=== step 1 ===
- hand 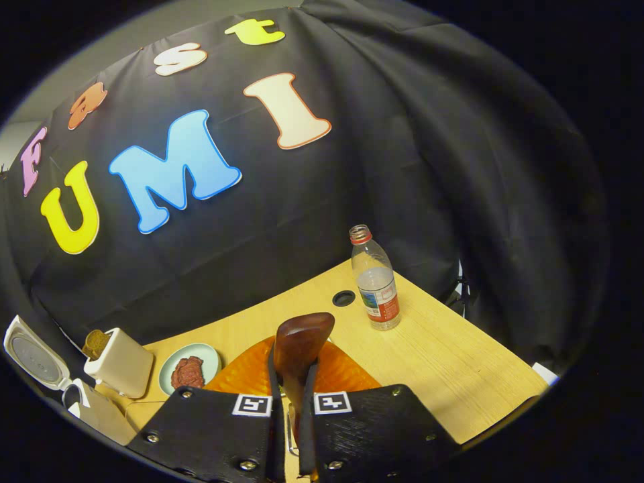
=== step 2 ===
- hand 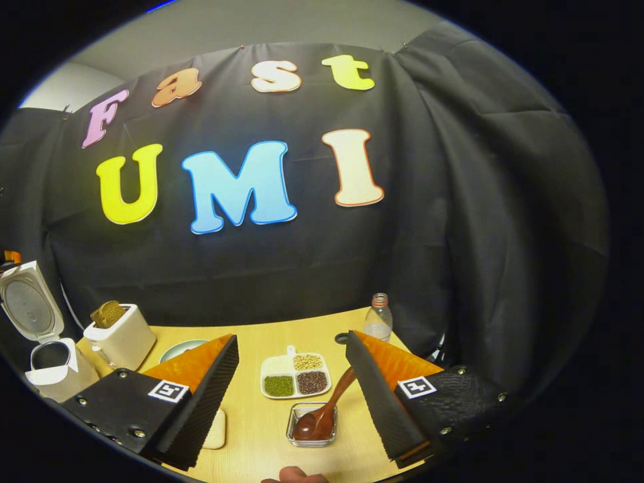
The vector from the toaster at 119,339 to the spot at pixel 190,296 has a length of 12.8 in.
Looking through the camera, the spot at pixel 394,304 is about 28.3 in away.
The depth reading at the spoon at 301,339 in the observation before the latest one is 3.4 in.
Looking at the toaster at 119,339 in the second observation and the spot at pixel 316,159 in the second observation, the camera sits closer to the toaster at 119,339 in the second observation.
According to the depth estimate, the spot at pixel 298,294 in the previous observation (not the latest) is 20.8 in from the camera.
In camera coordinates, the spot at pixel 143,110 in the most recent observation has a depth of 17.5 in.
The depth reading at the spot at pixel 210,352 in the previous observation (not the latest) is 15.1 in.
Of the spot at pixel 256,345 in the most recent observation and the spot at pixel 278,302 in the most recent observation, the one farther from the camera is the spot at pixel 278,302 in the most recent observation.
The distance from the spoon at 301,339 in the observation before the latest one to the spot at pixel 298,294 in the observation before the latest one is 18.0 in.
